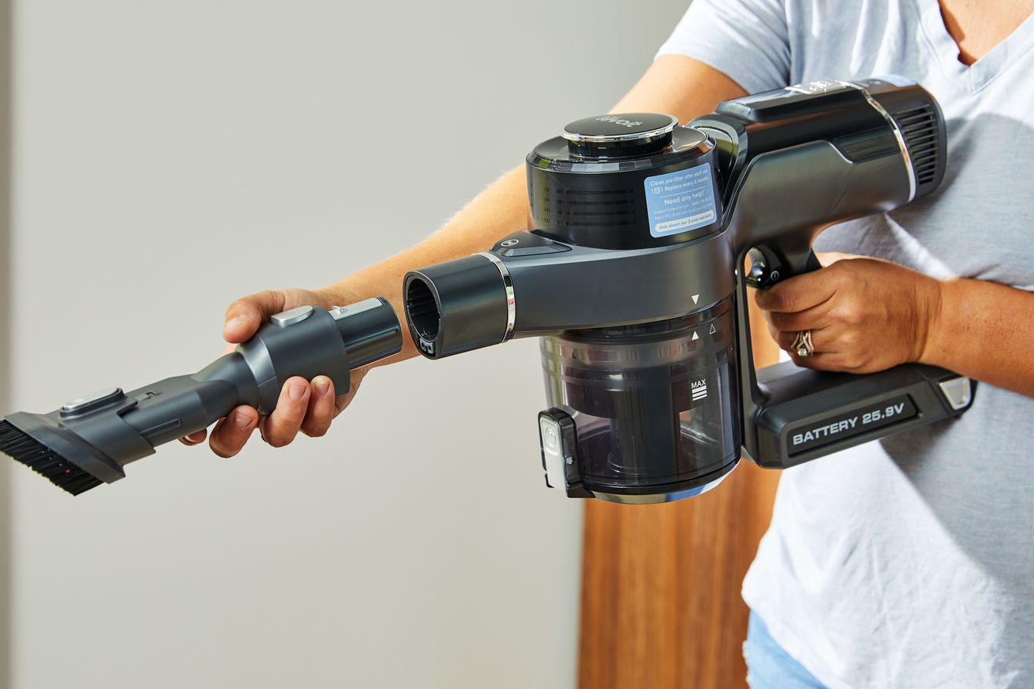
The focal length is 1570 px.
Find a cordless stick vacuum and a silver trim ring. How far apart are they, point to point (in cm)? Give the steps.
Cordless stick vacuum: at (611, 301), depth: about 90.2 cm
Silver trim ring: at (896, 134), depth: about 103.1 cm
Difference in the image plane: about 22.5 cm
Depth difference = 103.1 - 90.2 = 12.9 cm
Total distance = sqrt(difference in the image plane^2 + depth difference^2) = sqrt(22.5^2 + 12.9^2) = 25.9 cm
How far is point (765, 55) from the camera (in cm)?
116.0
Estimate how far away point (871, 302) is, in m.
1.031
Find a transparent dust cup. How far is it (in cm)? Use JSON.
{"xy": [650, 405], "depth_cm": 94.0}
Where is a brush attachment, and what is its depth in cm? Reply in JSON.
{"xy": [37, 457], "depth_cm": 80.5}
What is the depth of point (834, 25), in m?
1.130
